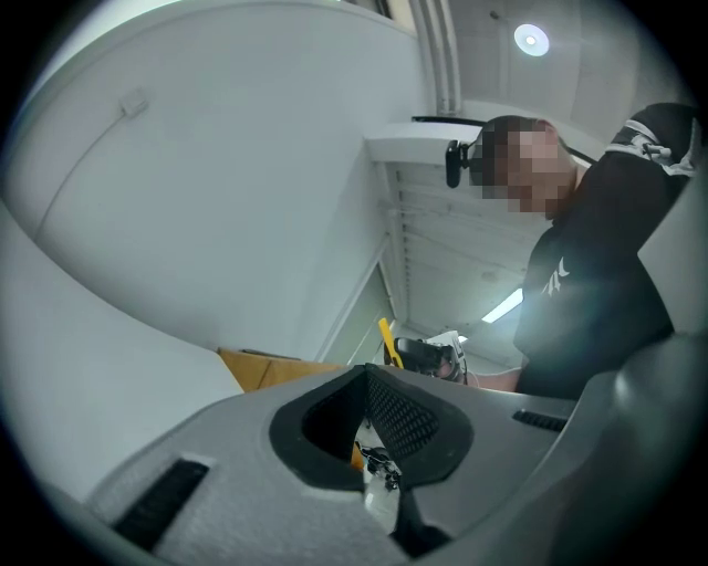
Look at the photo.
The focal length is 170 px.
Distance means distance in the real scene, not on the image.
Q: For the log: distance between the spot at (325, 221) and the spot at (238, 201)? Round it. Say it as you would aloud.
A: Sixty centimetres
Q: how far away is the spot at (426, 262) from the camera in this shot
Round it. Say it as you would aloud.
A: Two hundred forty-seven centimetres
Q: Find the depth of the spot at (325, 221). Round it. Say it as you would aloud.
A: One hundred ten centimetres
Q: The spot at (426, 262) from the spot at (416, 247), distance? Round it. Say it as you would aloud.
A: Thirty-five centimetres
Q: Given the spot at (444, 312) and the spot at (490, 360), return the one farther from the camera.
A: The spot at (490, 360)
